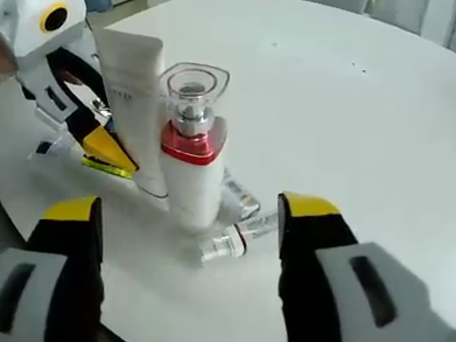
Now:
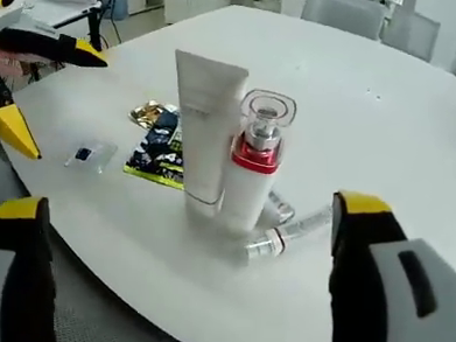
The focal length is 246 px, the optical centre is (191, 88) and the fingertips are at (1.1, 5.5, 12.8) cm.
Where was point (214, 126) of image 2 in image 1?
[139, 110]
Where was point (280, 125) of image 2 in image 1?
[210, 103]
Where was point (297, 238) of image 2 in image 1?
[261, 236]
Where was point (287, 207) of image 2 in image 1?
[251, 199]
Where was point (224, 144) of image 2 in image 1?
[154, 130]
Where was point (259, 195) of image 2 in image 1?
[202, 188]
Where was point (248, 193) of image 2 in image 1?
[188, 186]
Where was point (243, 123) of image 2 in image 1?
[166, 104]
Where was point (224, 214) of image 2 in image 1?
[174, 209]
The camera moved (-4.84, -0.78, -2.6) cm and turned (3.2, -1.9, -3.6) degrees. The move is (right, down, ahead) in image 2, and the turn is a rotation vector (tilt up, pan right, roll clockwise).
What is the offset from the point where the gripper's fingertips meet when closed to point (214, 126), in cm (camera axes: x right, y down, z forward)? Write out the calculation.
Same point in image 1: (139, 110)
Lens distortion: small
Corrected for the turn = (139, 110) rotated by (-3.2, 1.9, 3.6) degrees = (145, 121)
Disparity in x = 145 - 214 = -69 px
Pixels from centre = 145 - 191 = -46 px
Depth = (focal length * move right - pixels from centre * move ahead) / disparity = (246 * (-4.84) - (-46) * (-2.6)) / (-69) = (-1190.64 - 119.6) / (-69) = -1310.24 / (-69) = 19.0 cm
Right of the camera = (x - centre x) * depth / focal length = (214 - 191) * 19.0 / 246 = 1.8 cm
Down from the camera = (y - centre y) * depth / focal length = (126 - 88) * 19.0 / 246 = 2.9 cm
Offset = (right, down, depth) - fingertips = (1.8, 2.9, 19.0) - (1.1, 5.5, 12.8) = (0.7, -2.6, 6.2) cm
Would closing now pinch that exact spot? no
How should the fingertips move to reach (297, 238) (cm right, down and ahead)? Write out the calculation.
Same point in image 1: (261, 236)
Lens distortion: too large to triangulate
Estimated depth ~ 22.0 cm
Right of the camera ~ 11.9 cm
Down from the camera ~ 17.0 cm
Offset = (right, down, depth) - fingertips = (11.9, 17.0, 22.0) - (1.1, 5.5, 12.8) = (10.8, 11.5, 9.2) cm
Would closing now pinch that exact spot? no
